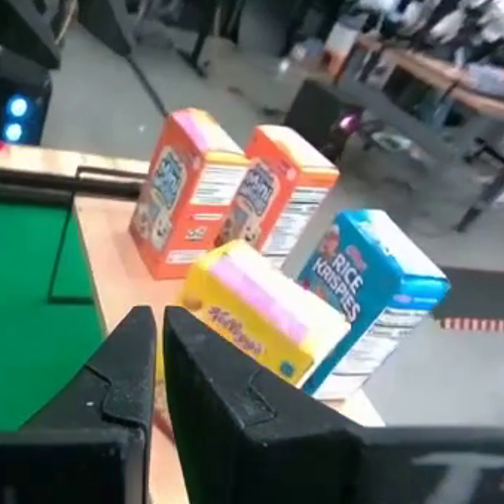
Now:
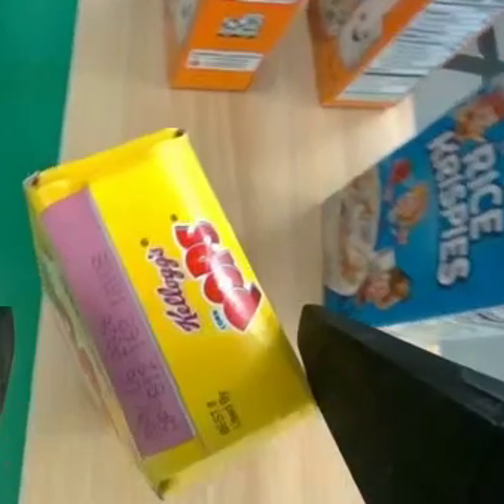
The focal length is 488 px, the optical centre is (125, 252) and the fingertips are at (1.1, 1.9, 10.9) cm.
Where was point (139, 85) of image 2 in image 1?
[136, 279]
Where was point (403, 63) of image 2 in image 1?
[276, 247]
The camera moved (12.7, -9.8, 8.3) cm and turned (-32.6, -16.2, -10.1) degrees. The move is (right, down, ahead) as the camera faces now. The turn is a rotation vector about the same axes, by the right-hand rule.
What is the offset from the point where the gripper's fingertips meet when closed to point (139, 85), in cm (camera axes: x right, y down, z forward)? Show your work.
In image 1: (136, 279)
Lens distortion: small
Corrected for the turn = (136, 279) rotated by (32.6, 16.2, 10.1) degrees = (317, -14)
Shift in x = 317 − 139 = 178 px
Pixels from centre = 317 − 125 = 192 px
Depth = (focal length × move right − pixels from centre × move ahead) / shift = (488 × 12.7 − 192 × 8.3) / 178 = (6197.6 − 1593.6) / 178 = 4604 / 178 = 25.9 cm
Right of the camera = (x − centre x) × depth / focal length = (139 − 125) × 25.9 / 488 = 0.7 cm
Down from the camera = (y − centre y) × depth / focal length = (85 − 252) × 25.9 / 488 = -8.9 cm
Offset = (right, down, depth) − fingertips = (0.7, -8.9, 25.9) − (1.1, 1.9, 10.9) = (-0.4, -10.8, 15.0) cm
If I closed now, would that point be between the fingertips? no
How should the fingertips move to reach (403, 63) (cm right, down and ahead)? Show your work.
In image 1: (276, 247)
Lens distortion: small
Corrected for the turn = (276, 247) rotated by (32.6, 16.2, 10.1) degrees = (527, -40)
Shift in x = 527 − 403 = 124 px
Pixels from centre = 527 − 125 = 402 px
Depth = (focal length × move right − pixels from centre × move ahead) / shift = (488 × 12.7 − 402 × 8.3) / 124 = (6197.6 − 3336.6) / 124 = 2861 / 124 = 23.1 cm
Right of the camera ≈ 13.4 cm
Down from the camera ≈ -9.1 cm
Offset = (right, down, depth) − fingertips = (13.4, -9.1, 23.1) − (1.1, 1.9, 10.9) = (12.3, -11.0, 12.2) cm
If I closed now, would that point be between the fingertips? no
